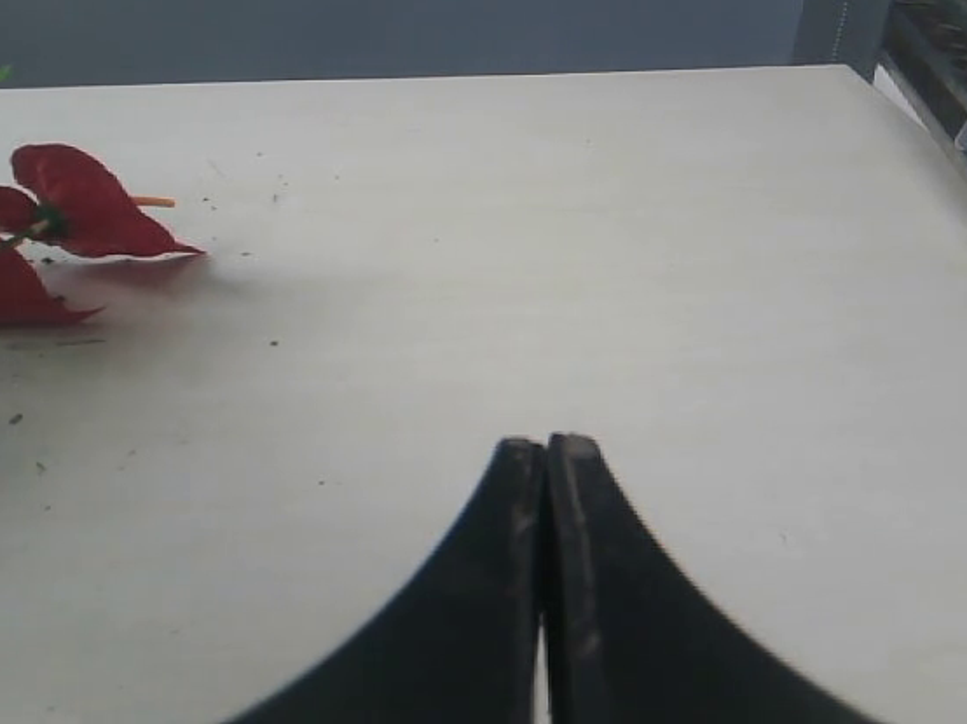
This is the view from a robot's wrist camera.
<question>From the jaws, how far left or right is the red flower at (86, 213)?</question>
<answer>21.3 cm left</answer>
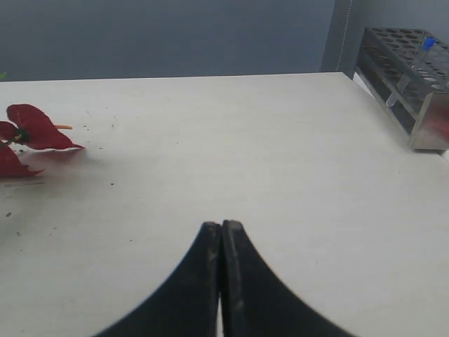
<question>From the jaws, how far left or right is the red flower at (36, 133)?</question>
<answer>21.4 cm left</answer>
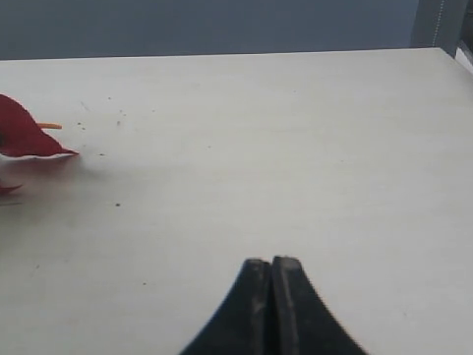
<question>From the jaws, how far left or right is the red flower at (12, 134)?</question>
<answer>21.4 cm left</answer>
